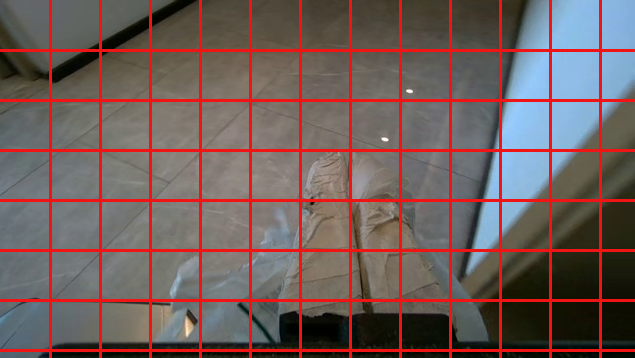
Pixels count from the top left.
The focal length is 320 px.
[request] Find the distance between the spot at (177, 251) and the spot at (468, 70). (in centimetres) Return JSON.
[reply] {"value_cm": 129.7}
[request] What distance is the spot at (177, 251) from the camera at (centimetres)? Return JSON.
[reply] {"value_cm": 81.7}
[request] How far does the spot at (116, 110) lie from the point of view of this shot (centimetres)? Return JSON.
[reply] {"value_cm": 117.9}
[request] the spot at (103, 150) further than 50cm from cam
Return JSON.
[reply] {"value": true}
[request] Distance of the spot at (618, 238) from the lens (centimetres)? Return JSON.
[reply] {"value_cm": 32.4}
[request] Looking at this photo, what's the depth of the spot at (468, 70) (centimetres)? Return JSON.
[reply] {"value_cm": 133.8}
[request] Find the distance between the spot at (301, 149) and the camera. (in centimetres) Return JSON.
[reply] {"value_cm": 104.3}
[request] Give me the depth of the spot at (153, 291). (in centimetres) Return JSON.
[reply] {"value_cm": 75.4}
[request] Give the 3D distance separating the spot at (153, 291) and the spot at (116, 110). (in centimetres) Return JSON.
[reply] {"value_cm": 76.3}
